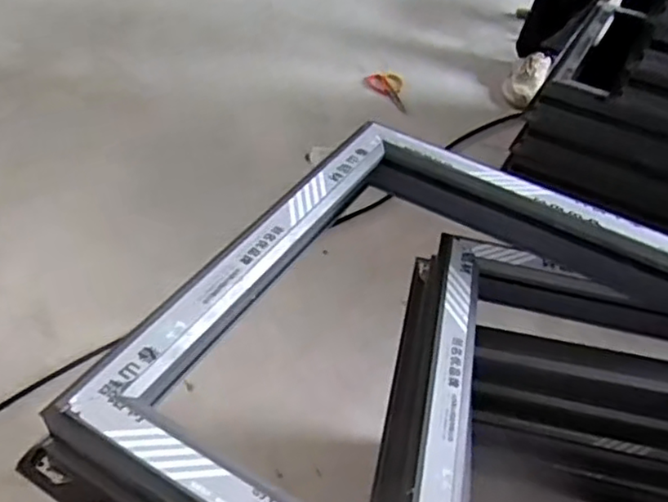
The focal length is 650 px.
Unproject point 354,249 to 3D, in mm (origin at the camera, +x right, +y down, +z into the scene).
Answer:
(38, -2, 1177)

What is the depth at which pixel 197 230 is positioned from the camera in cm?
151.6

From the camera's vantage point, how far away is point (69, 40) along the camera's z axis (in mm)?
1725

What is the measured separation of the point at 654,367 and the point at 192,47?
1.44 meters

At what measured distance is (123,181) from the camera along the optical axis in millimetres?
1501

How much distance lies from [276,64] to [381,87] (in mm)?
297

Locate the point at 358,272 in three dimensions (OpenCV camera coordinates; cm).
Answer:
(4.3, 3.7, 111.4)

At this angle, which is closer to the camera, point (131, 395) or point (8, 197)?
point (131, 395)

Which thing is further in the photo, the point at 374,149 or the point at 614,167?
the point at 614,167

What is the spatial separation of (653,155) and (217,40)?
115.6 cm

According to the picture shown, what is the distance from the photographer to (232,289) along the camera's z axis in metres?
0.56

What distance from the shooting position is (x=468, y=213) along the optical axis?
0.76 m

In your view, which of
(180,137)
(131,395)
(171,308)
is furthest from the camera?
(180,137)

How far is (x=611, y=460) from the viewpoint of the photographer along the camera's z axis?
2.810ft

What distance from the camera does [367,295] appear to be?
1.07 m

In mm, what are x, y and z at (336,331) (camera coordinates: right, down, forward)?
(5, 131, 1062)

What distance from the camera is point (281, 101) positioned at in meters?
1.68

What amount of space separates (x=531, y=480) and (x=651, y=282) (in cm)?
36.8

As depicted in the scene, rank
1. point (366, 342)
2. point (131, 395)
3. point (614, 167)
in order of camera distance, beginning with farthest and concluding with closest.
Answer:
point (614, 167), point (366, 342), point (131, 395)

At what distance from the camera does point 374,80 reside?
5.747 ft

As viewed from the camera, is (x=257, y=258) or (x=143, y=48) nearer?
(x=257, y=258)

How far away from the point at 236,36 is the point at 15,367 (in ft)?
3.70

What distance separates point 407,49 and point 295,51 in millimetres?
329
